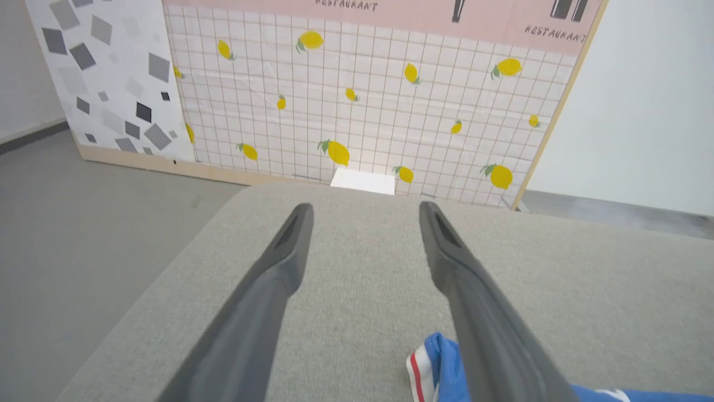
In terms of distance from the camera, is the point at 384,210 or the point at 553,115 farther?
the point at 553,115

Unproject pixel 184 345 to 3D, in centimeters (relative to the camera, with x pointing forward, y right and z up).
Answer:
(24.7, -16.1, -14.5)

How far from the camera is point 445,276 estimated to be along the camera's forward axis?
0.08m

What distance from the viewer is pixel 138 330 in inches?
10.30

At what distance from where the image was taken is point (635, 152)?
3.374 ft

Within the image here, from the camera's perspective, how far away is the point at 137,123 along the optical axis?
1.05m

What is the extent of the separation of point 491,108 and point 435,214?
900 mm

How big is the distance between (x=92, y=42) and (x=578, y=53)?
1571 mm

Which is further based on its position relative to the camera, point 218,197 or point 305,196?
point 218,197

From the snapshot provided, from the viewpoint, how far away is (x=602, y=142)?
1.03 m

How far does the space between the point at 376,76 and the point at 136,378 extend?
854mm

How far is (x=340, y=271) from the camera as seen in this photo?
1.068 ft

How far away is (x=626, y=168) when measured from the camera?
107.0cm

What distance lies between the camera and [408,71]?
0.83m

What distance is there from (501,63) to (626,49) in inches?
19.41

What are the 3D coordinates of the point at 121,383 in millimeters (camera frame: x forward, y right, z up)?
(218, -201, -165)

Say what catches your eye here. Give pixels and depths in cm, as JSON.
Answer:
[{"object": "tiled lemon-print panel", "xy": [362, 101], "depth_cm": 89.3}]

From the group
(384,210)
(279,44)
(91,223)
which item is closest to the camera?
(384,210)
